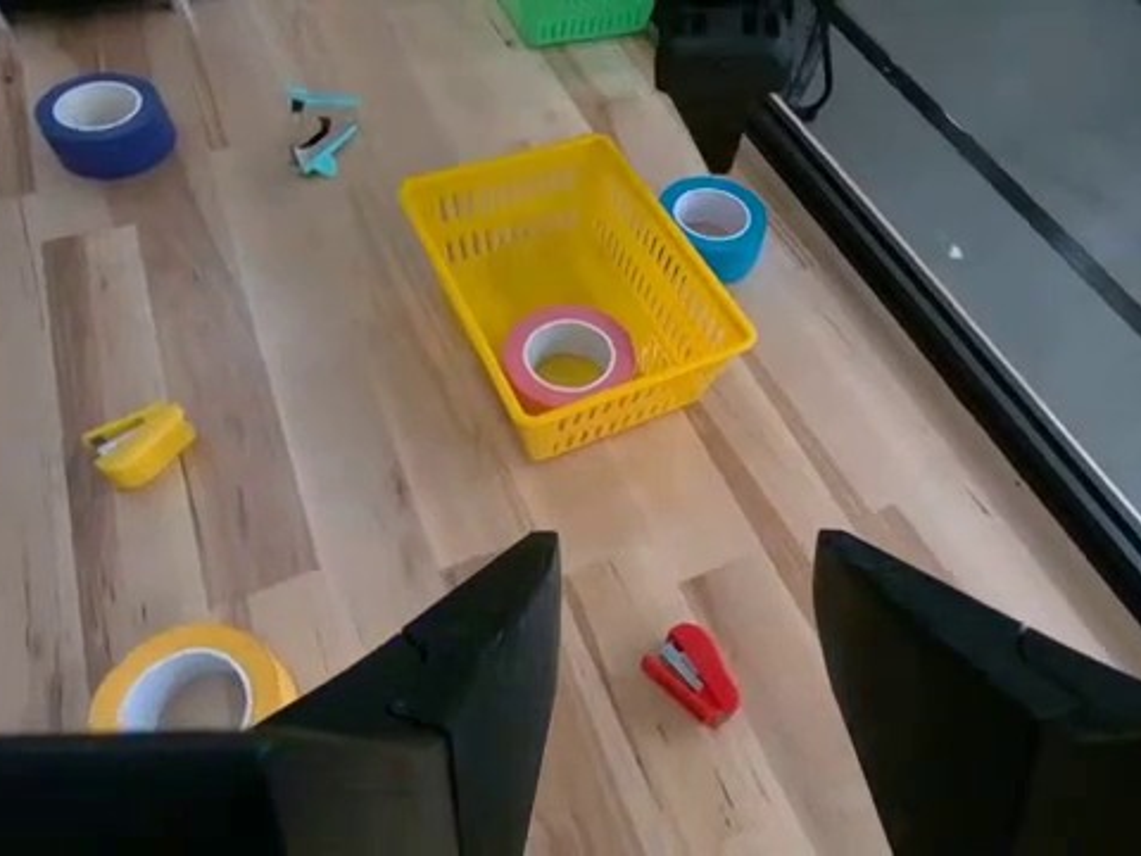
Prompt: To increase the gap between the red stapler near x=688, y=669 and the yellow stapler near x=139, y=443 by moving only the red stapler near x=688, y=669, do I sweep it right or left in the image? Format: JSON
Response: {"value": "right"}

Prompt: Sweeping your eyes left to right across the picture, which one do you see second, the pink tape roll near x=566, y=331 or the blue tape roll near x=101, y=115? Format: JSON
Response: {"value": "the pink tape roll"}

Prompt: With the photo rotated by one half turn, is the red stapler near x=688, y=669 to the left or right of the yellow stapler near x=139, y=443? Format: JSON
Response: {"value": "left"}

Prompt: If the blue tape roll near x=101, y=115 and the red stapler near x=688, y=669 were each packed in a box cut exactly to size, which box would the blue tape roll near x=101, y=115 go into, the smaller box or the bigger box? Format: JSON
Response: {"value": "the bigger box"}

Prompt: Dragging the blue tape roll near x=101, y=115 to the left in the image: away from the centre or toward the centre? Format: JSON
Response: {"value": "away from the centre"}

